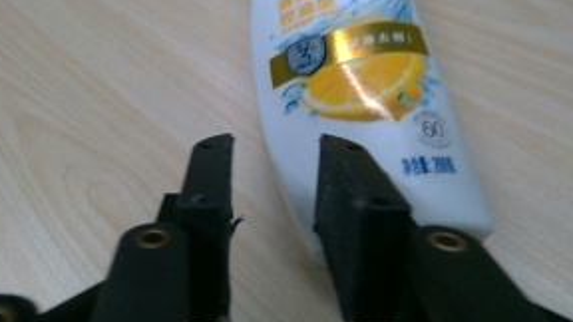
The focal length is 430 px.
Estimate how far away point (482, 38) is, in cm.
17.1
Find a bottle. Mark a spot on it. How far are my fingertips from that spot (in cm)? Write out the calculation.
Where the fingertips would meet: pixel (266, 162), depth ≈ 11.2 cm
Bottle: pixel (345, 68), depth ≈ 13.3 cm
Ahead = object depth - fingertip depth = 13.3 - 11.2 = 2.1 cm
Right of the fingertips ≈ 2.6 cm
Down from the fingertips ≈ -2.7 cm
Distance = sqrt(ahead^2 + right^2 + down^2) = sqrt(2.1^2 + 2.6^2 + (-2.7)^2) = 4.3 cm
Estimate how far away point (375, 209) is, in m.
0.070
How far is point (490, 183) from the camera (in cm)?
14.3
